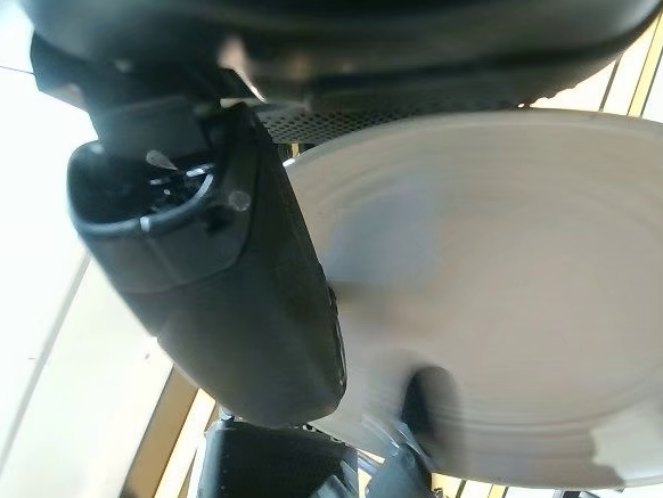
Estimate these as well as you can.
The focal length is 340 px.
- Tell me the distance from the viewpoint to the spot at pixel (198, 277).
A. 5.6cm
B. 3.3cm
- A
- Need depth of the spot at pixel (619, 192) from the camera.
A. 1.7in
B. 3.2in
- B
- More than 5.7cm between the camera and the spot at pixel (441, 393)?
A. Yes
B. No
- A
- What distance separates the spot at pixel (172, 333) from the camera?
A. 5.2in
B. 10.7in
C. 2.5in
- C
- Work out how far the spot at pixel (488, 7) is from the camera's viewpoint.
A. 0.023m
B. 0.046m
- B
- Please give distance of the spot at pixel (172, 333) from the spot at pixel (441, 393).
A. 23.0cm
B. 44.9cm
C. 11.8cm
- C
